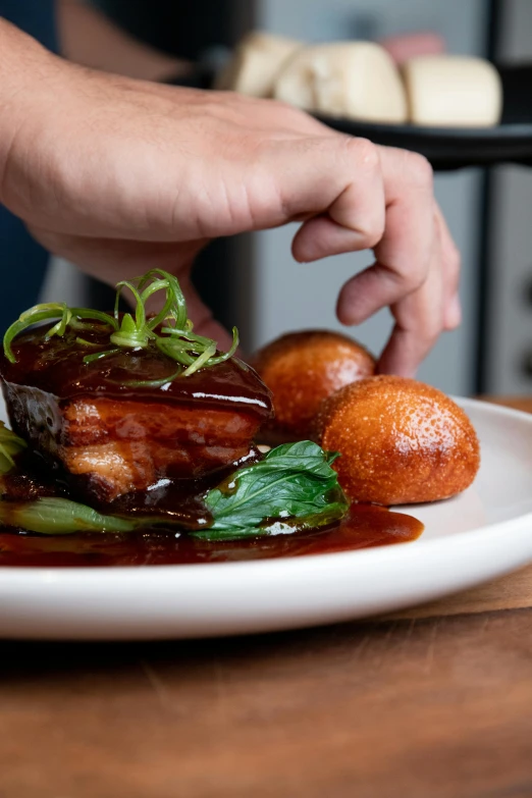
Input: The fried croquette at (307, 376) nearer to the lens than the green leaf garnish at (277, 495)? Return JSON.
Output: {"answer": false}
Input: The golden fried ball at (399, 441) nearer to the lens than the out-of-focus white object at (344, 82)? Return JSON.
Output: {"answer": true}
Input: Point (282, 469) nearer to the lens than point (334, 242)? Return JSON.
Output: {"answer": true}
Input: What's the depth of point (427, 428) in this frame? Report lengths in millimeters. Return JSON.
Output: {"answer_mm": 489}
